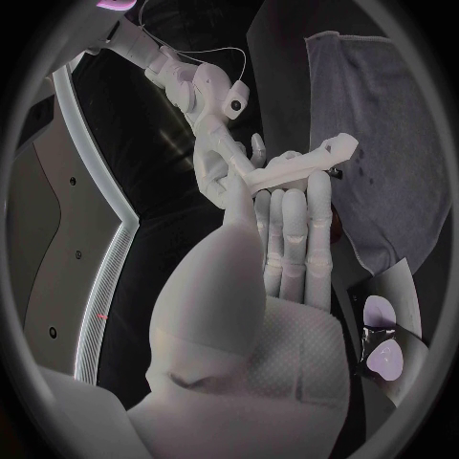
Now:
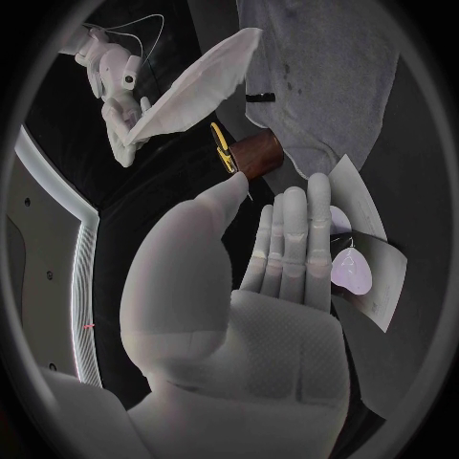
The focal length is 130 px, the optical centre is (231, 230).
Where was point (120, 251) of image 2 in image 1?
[151, 265]
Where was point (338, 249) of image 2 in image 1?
[380, 339]
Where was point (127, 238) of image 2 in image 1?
[161, 257]
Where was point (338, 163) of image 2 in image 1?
[397, 264]
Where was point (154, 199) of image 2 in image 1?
[195, 229]
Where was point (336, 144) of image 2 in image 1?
[398, 245]
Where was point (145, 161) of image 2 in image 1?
[192, 189]
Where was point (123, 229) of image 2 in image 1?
[159, 247]
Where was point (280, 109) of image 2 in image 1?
[347, 190]
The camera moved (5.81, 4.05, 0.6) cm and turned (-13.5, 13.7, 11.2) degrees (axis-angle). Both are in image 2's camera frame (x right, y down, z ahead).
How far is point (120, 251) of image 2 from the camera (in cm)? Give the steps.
In image 1: (151, 265)
Lens distortion: too large to triangulate
Depth by eye: about 82.5 cm
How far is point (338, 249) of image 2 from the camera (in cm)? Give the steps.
In image 1: (380, 339)
Lens distortion: too large to triangulate
Depth by eye: about 16.9 cm
